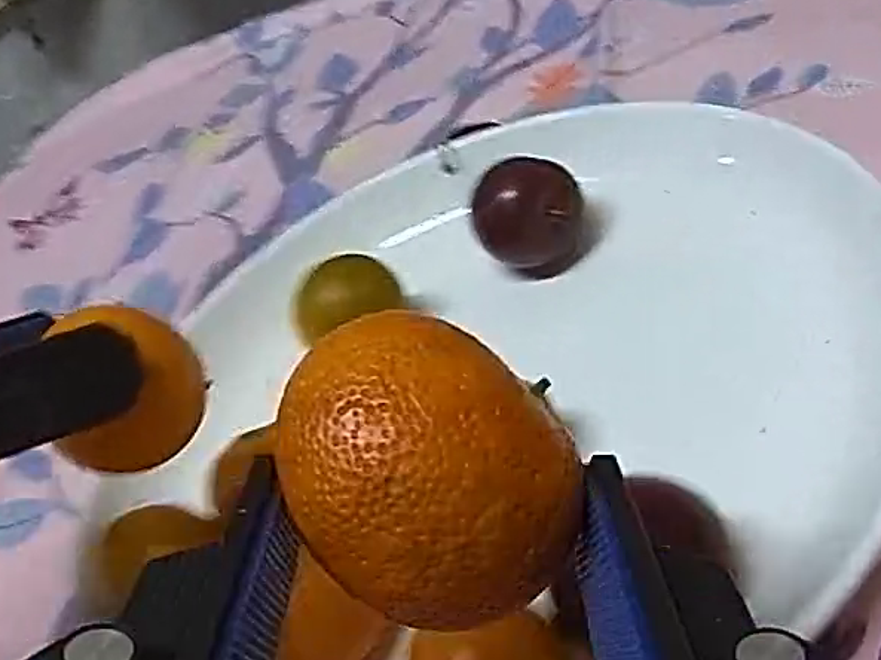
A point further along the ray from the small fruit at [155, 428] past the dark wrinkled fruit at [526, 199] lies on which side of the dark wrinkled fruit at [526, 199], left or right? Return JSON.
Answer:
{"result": "right"}
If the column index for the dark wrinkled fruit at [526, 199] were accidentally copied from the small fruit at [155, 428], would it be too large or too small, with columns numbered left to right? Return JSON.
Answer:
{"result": "too small"}
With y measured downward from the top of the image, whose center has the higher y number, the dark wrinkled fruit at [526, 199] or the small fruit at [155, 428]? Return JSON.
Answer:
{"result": "the small fruit"}
